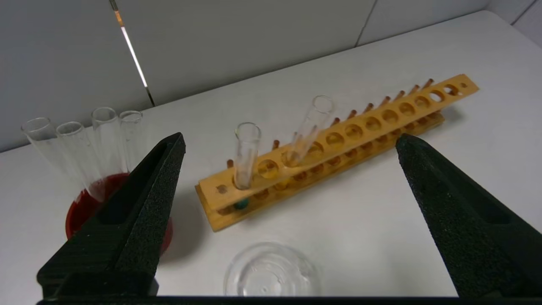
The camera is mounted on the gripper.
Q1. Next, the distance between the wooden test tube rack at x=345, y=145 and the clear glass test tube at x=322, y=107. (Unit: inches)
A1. 4.5 inches

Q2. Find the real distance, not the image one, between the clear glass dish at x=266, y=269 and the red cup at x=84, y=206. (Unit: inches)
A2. 8.0 inches

